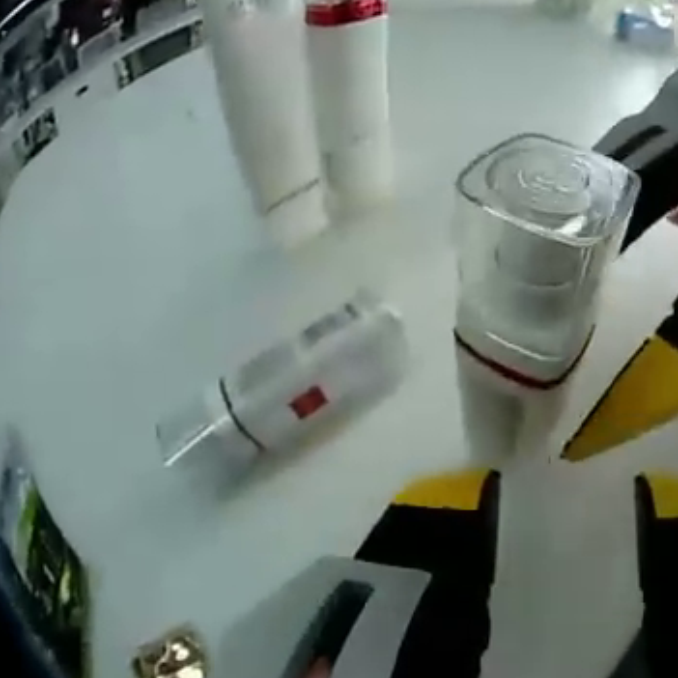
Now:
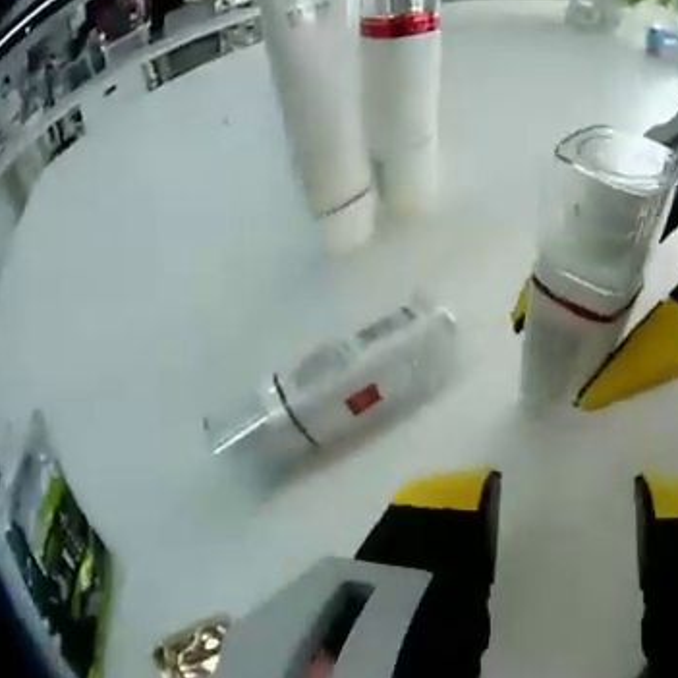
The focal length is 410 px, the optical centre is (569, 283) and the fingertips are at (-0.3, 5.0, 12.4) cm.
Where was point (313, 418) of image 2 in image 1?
[259, 424]
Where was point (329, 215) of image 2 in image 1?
[271, 211]
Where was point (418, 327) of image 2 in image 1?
[361, 326]
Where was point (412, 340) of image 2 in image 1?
[355, 340]
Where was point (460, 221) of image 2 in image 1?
[411, 213]
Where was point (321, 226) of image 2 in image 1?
[266, 223]
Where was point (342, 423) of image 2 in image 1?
[289, 428]
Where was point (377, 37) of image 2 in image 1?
[322, 25]
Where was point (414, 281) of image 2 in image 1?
[361, 275]
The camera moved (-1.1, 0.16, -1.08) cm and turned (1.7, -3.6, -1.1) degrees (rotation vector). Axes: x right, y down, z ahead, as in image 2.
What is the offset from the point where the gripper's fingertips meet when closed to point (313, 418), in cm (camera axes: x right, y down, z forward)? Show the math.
Match in image 1: (259, 424)
Lens distortion: too large to triangulate
Depth by eye ≈ 13.0 cm
Right of the camera ≈ -9.9 cm
Down from the camera ≈ 5.2 cm
Offset = (right, down, depth) - fingertips = (-9.9, 5.2, 13.0) - (-0.3, 5.0, 12.4) = (-9.6, 0.2, 0.6) cm
Is that point where the fingertips would close? no
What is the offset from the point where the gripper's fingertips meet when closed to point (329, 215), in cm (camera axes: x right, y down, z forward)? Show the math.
Match in image 1: (271, 211)
Lens distortion: too large to triangulate
Depth by eye ≈ 19.6 cm
Right of the camera ≈ -13.2 cm
Down from the camera ≈ -3.8 cm
Offset = (right, down, depth) - fingertips = (-13.2, -3.8, 19.6) - (-0.3, 5.0, 12.4) = (-12.9, -8.8, 7.2) cm
Is that point where the fingertips would close? no
